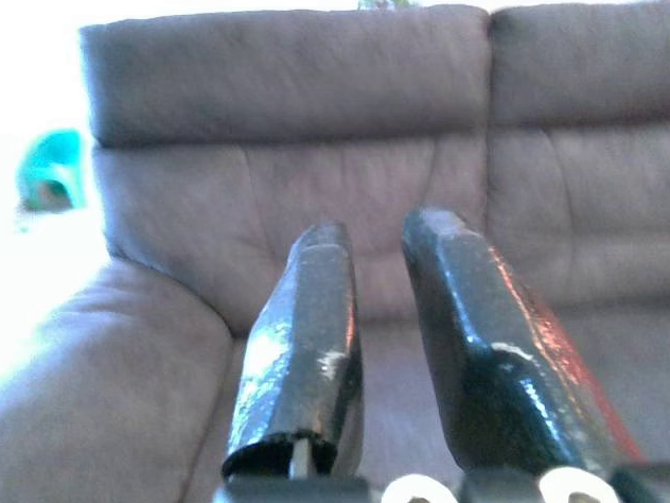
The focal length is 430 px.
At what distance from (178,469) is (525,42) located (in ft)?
2.534

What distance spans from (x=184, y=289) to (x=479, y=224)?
507 mm

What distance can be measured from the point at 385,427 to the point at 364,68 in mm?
508

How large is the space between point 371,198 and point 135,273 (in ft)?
1.305

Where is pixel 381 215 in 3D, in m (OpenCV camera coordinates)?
(0.075, -0.060, 0.696)

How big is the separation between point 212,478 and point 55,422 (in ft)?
0.566

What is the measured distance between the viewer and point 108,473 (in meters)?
0.396

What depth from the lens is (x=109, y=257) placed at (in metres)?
0.720

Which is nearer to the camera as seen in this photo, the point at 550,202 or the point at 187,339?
the point at 187,339

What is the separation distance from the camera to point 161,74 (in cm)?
63.5

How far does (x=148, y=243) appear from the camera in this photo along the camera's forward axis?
67.3 centimetres

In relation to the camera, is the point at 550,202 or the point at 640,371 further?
the point at 550,202

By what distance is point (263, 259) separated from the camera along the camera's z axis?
68.5 centimetres

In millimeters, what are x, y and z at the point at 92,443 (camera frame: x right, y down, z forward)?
(-234, 184, 409)

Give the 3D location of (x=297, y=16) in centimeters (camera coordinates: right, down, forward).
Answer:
(-5.7, -35.7, 63.4)

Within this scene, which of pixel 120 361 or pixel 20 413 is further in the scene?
pixel 120 361

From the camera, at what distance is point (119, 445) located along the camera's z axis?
1.385 ft

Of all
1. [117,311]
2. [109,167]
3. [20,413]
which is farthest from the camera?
[109,167]

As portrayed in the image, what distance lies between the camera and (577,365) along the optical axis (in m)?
0.065

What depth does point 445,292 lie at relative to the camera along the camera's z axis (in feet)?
0.214

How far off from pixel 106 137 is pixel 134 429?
46.7cm

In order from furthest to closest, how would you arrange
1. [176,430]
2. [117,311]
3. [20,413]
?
[117,311], [176,430], [20,413]

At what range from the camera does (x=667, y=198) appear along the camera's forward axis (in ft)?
2.358
